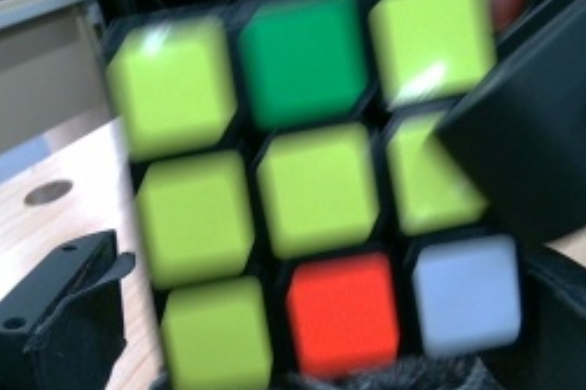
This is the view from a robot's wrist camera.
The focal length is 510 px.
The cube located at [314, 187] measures 14 millimetres across.
